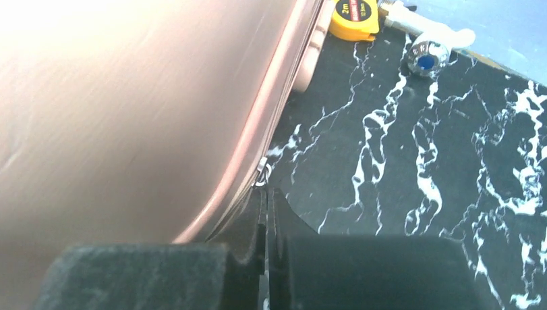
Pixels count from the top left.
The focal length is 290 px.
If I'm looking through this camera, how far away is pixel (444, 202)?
25.1 cm
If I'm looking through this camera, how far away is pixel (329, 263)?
3.3 cm
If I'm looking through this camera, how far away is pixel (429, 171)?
26.3 cm
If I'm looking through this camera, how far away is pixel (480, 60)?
32.3 cm
